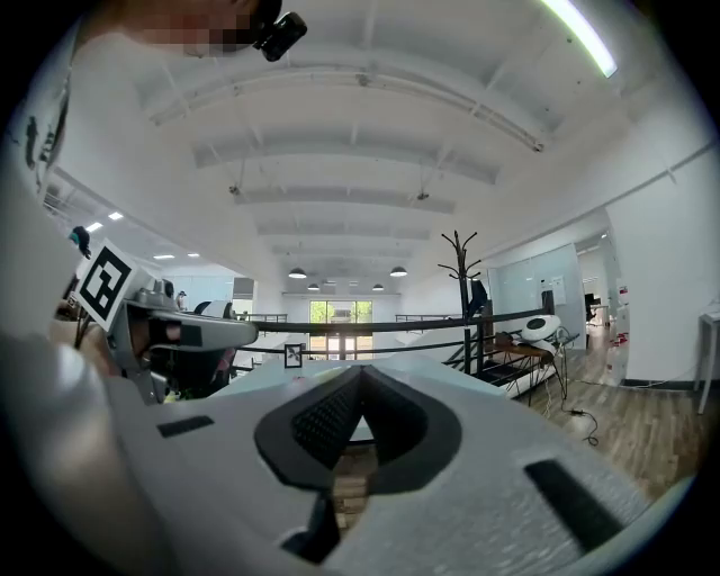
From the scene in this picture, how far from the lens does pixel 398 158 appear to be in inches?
92.57

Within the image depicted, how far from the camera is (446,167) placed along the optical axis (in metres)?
2.459

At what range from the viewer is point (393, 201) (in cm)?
370.4

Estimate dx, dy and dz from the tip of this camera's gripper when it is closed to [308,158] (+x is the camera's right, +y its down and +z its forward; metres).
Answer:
(-0.925, -2.222, 2.366)

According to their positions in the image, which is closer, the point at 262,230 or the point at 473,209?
the point at 473,209

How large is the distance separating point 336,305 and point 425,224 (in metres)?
4.813

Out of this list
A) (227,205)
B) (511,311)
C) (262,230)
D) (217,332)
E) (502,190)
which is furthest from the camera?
(262,230)

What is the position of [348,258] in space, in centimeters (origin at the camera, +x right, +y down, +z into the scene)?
(-54.5, -94.7, 628.3)

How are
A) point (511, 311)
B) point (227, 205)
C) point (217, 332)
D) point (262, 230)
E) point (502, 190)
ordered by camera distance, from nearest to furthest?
1. point (217, 332)
2. point (502, 190)
3. point (227, 205)
4. point (511, 311)
5. point (262, 230)

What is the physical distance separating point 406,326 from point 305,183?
11.162 feet

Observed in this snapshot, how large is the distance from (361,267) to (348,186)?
12.625ft

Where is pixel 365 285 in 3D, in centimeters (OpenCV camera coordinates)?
(10.1, 7.5, 737.4)

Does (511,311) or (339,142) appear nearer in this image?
(339,142)

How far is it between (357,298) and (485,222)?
5.510 metres

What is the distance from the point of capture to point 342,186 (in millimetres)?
3317

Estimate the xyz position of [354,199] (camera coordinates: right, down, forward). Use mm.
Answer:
(-176, -1889, 3594)

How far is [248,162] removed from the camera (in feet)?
7.514

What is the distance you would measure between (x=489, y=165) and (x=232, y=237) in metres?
5.842

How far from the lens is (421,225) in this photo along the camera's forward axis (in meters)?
4.628

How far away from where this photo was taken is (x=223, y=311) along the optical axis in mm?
970

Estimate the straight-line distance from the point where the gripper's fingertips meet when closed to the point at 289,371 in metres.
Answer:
1.008

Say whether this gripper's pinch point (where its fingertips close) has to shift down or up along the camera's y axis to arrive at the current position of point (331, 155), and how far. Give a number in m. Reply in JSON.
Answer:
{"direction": "up", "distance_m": 2.099}

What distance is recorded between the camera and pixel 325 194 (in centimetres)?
352.0

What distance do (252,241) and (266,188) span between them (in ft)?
6.252

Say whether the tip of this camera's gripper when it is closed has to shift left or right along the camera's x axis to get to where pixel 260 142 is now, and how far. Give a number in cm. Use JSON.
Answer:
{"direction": "left", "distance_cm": 156.8}

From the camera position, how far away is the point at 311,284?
7.139 meters

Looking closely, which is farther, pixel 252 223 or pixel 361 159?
pixel 252 223
